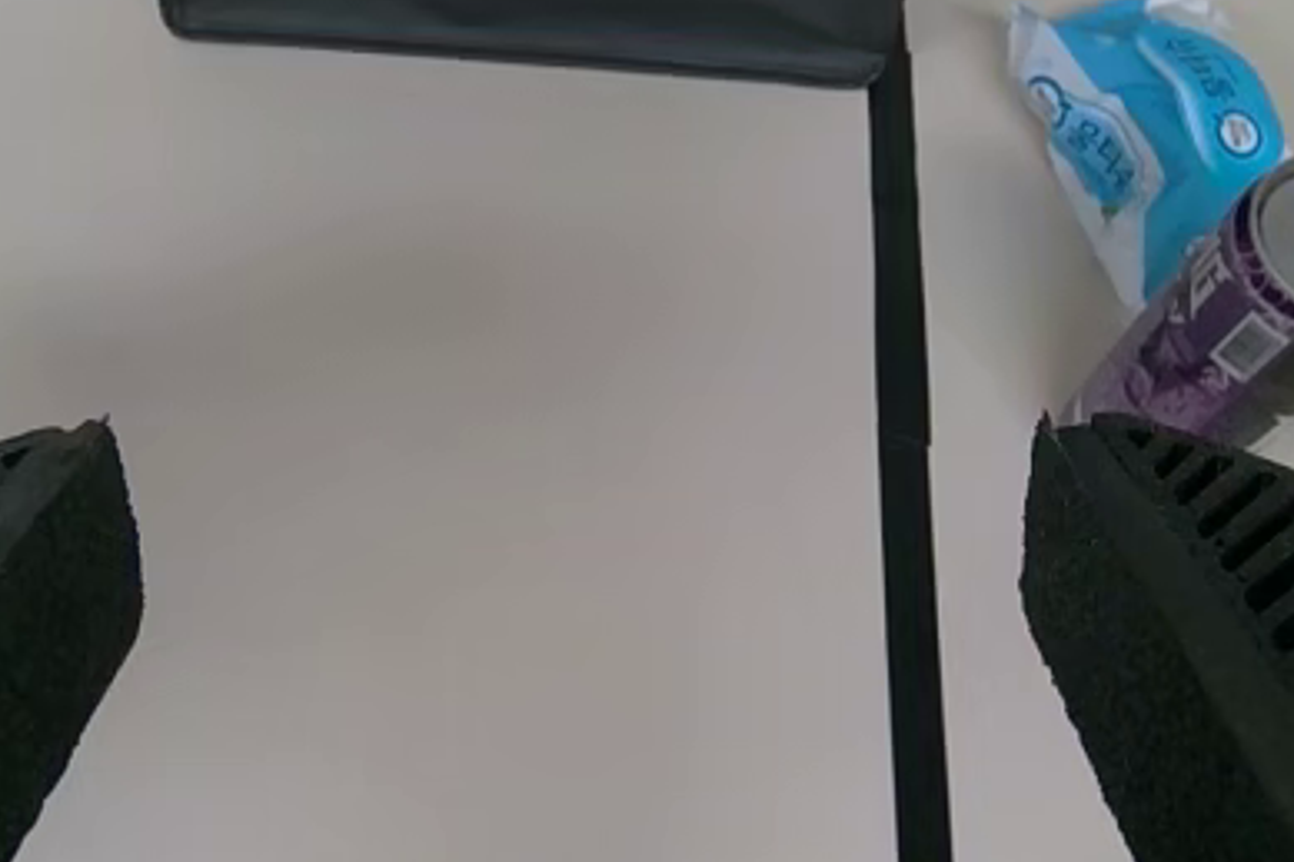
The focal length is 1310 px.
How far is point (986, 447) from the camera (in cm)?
47.1
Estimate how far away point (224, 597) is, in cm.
42.8
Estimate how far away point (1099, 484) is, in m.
0.100
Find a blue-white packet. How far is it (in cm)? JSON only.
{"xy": [1155, 114], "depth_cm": 47.2}
